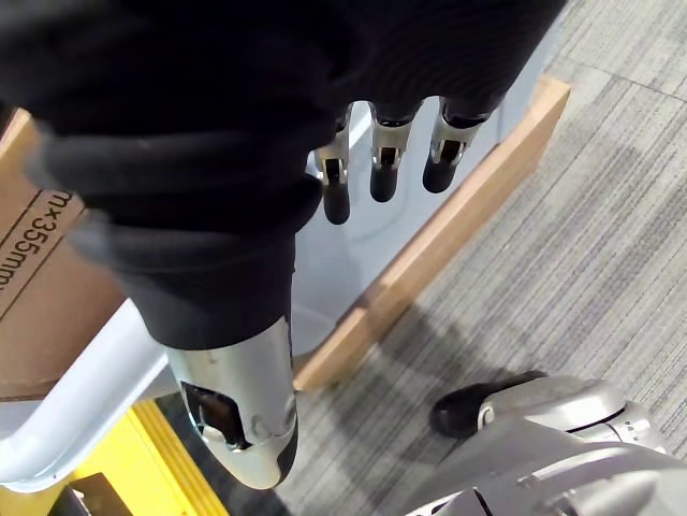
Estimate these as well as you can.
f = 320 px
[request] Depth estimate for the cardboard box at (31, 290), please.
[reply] 127 mm
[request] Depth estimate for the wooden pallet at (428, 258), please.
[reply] 489 mm
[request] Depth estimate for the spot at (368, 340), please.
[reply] 566 mm
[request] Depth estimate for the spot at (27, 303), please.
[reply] 128 mm
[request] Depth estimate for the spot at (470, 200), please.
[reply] 440 mm
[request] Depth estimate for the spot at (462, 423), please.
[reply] 522 mm
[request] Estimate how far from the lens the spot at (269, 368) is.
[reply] 74 mm
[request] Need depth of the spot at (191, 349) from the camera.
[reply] 65 mm
